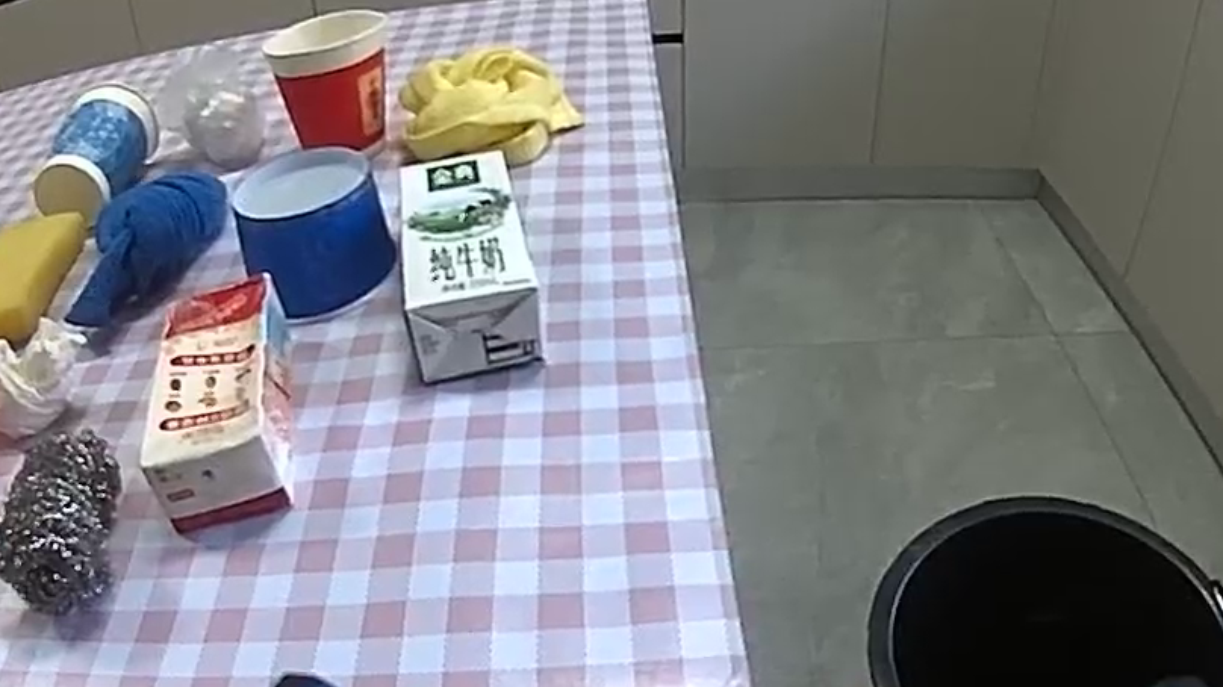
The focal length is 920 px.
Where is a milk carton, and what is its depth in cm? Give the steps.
Location: (466, 265)
Edges: (399, 277), (531, 256)
Size in pixels = √((531 - 399)² + (277 - 256)²) = 134 px
Physical size ≈ 5.5 cm
Distance = focal length · physical size / size in pixels = 920 · 5.5 / 134 = 37.8 cm
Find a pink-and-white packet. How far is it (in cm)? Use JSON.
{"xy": [220, 406], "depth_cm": 30.9}
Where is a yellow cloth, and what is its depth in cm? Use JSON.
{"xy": [494, 103], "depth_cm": 48.7}
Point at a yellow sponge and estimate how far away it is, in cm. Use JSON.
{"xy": [6, 282], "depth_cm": 38.8}
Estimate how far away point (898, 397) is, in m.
1.683
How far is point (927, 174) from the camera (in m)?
2.167
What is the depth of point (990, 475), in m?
1.549
